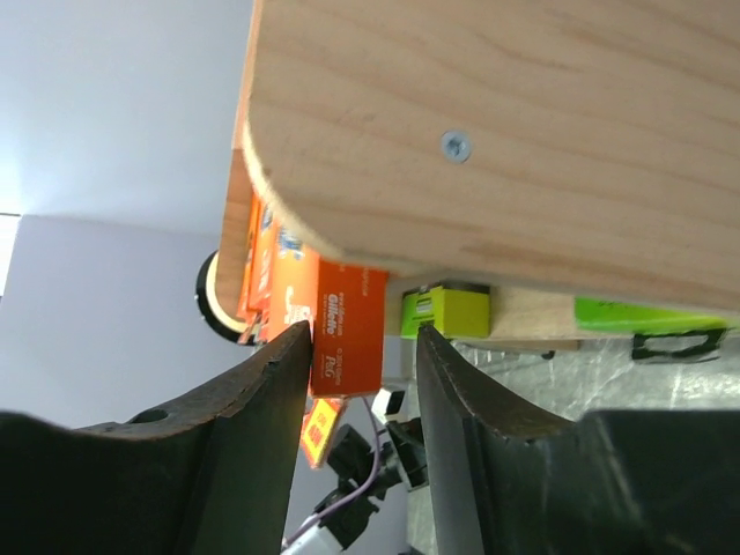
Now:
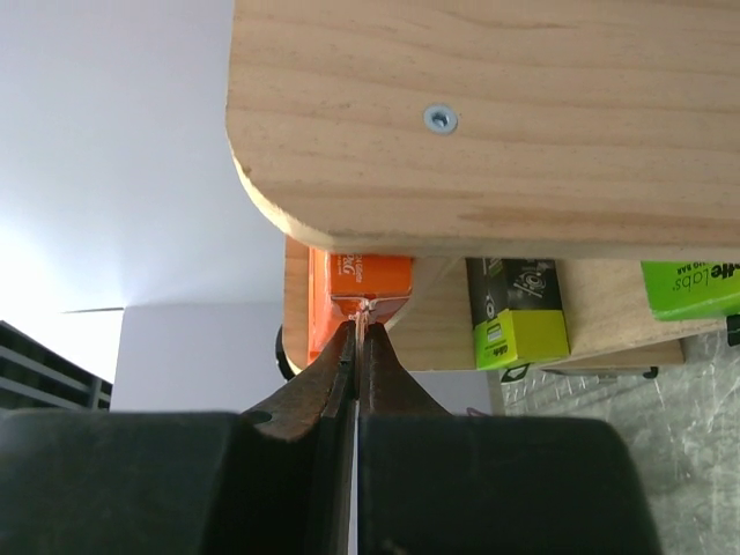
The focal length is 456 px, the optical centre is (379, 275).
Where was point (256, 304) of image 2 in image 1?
[176, 233]
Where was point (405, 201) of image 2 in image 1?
[415, 226]
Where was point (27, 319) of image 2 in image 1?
out of view
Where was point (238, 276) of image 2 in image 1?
[161, 202]
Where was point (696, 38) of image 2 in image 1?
[676, 104]
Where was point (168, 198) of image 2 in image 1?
[91, 105]
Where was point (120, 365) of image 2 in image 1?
[12, 277]
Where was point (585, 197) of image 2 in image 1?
[567, 242]
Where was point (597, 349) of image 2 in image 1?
[514, 336]
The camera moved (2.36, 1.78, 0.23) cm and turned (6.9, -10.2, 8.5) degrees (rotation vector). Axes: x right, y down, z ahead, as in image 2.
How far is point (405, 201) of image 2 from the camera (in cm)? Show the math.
Same point in image 1: (415, 226)
Lens distortion: small
Corrected for the turn = (415, 226) rotated by (-6.9, 10.2, -8.5) degrees = (494, 269)
Disparity in x = 494 - 405 = 89 px
Pixels from centre = 494 - 379 = 115 px
Depth = (focal length * move right - pixels from centre * move ahead) / disparity = (456 * 2.36 - 115 * 0.23) / 89 = (1076.16 - 26.45) / 89 = 1049.71 / 89 = 11.8 cm
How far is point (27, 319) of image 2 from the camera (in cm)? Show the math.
Same point in image 1: out of view, so can't triangulate
Estimated depth ~ 100.5 cm
